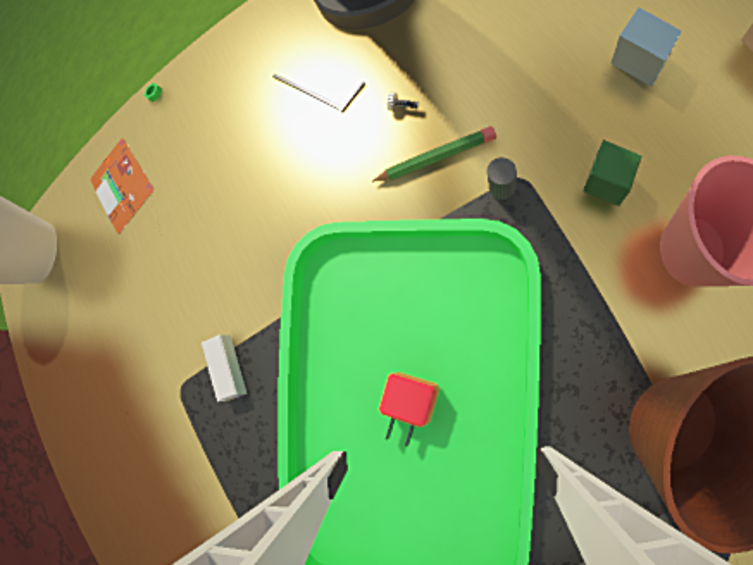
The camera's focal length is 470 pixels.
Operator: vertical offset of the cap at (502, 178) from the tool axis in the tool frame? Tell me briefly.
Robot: Roughly 4.9 in up.
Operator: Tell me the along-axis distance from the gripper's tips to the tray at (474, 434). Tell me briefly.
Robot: 5.2 in from the fingertips.
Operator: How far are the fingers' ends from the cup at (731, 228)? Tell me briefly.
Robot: 9.3 in away.
